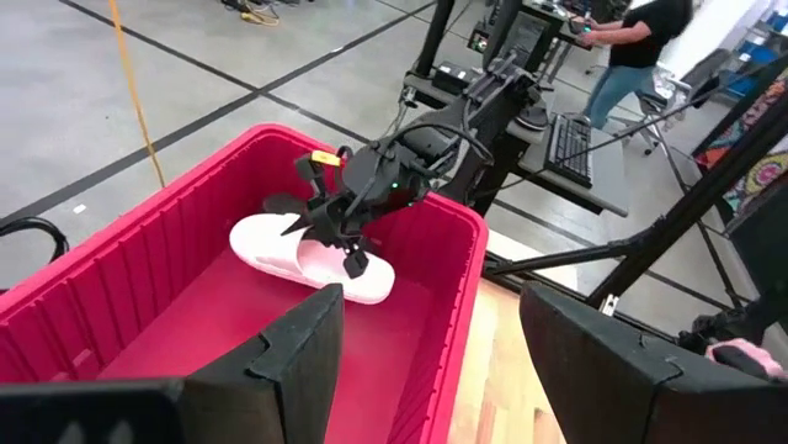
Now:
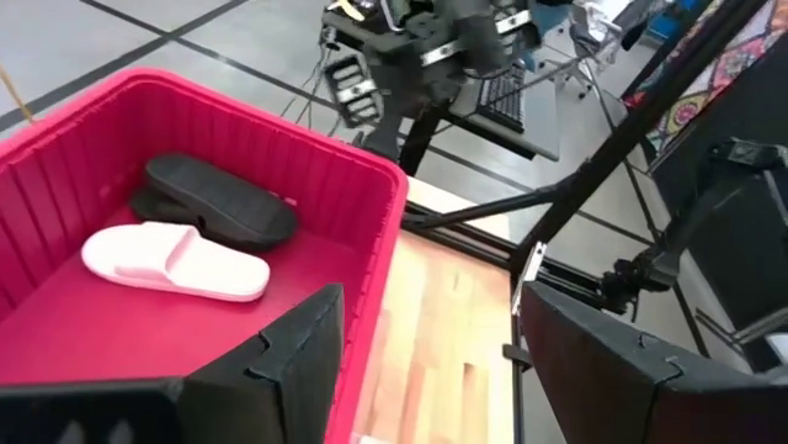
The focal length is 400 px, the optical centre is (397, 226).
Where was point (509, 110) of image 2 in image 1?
[576, 166]
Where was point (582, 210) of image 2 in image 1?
[653, 270]
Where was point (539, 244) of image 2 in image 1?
[611, 297]
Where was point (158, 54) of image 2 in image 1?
[248, 107]
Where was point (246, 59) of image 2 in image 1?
[324, 113]
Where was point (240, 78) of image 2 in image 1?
[319, 129]
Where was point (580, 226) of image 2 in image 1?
[650, 285]
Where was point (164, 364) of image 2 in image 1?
hidden
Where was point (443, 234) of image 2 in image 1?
[513, 281]
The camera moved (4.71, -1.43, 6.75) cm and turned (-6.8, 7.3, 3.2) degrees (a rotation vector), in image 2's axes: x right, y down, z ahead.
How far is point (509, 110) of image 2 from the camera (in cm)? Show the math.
Same point in image 1: (576, 166)
Lens distortion: small
Without the rotation = (576, 166) rotated by (6.8, -7.3, -3.2) degrees = (517, 112)
Shift in x = 517 − 509 = 8 px, too small to triangulate
Depth by eye ≈ 119.4 cm
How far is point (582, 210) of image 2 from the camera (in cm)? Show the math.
Same point in image 1: (653, 270)
Lens distortion: small
Without the rotation = (653, 270) rotated by (6.8, -7.3, -3.2) degrees = (586, 209)
Shift in x = 586 − 582 = 4 px, too small to triangulate
Depth by eye ≈ 285.0 cm
